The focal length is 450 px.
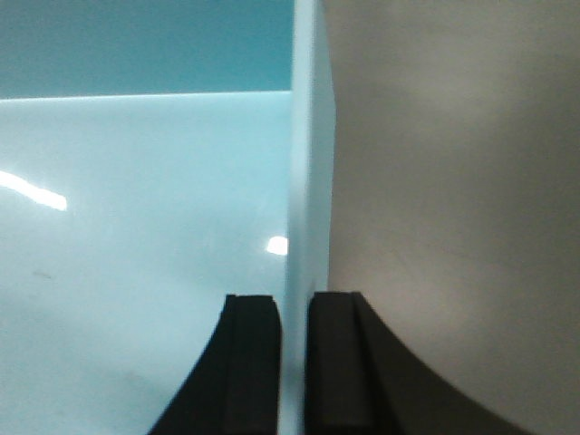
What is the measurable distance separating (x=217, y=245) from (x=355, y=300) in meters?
0.135

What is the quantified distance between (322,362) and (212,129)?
17.8cm

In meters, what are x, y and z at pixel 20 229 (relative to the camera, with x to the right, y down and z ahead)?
(-0.141, 0.014, 0.237)

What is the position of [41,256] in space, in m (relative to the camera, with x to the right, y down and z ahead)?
(-0.130, 0.028, 0.237)

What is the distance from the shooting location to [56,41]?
20.8 centimetres

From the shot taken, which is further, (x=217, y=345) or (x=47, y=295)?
(x=47, y=295)

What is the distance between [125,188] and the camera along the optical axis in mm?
236

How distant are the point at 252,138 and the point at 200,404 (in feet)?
0.585

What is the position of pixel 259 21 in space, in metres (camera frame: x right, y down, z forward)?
(-0.012, -0.076, 0.188)

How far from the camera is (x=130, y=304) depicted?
234 mm

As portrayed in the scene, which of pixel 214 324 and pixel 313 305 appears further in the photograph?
pixel 214 324

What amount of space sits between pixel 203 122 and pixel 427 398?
195mm

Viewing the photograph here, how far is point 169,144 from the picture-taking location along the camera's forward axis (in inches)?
9.37

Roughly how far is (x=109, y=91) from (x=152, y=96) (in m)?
0.022

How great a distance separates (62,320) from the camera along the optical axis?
9.20 inches

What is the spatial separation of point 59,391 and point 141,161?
0.411 ft

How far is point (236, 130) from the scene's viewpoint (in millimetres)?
241

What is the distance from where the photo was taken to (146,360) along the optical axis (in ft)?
0.756

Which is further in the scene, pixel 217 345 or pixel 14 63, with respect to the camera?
pixel 14 63

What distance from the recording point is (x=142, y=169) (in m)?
0.237

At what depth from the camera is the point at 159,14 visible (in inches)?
7.43
